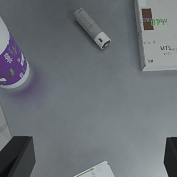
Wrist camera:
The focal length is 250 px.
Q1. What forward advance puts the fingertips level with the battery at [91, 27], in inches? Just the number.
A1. 10.5

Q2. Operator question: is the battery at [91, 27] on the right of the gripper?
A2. no

